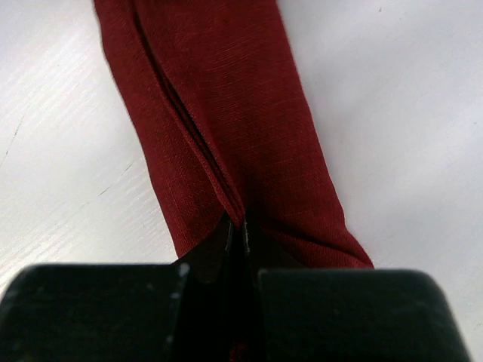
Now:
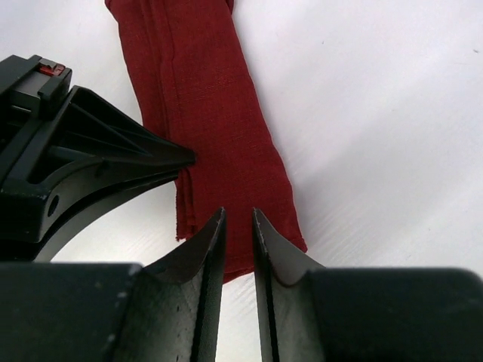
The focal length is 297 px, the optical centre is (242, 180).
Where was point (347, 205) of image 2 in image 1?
[402, 253]
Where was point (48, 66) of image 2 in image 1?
moved
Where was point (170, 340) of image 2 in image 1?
on the gripper
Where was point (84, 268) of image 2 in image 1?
on the gripper
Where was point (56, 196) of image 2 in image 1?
moved
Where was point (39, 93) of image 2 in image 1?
moved
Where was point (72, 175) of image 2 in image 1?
moved
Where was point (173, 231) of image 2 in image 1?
hidden
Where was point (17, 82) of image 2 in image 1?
moved
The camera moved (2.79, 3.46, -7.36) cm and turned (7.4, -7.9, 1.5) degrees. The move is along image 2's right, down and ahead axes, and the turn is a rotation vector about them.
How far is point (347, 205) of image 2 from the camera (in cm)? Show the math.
Match in image 1: (402, 253)
Lens distortion: small
Without the rotation = (402, 253) rotated by (-7.4, 7.9, -1.5) degrees = (471, 299)
Disparity in x = 471 - 347 = 124 px
Pixels from centre = 471 - 242 = 229 px
Depth = (focal length * move right - pixels from centre * move ahead) / disparity = (297 * 2.79 - 229 * (-7.36)) / 124 = (828.63 - (-1685.44)) / 124 = 2514.07 / 124 = 20.3 cm
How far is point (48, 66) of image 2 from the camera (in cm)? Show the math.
Match in image 1: it moved, so can't triangulate
Depth ~ 14.2 cm
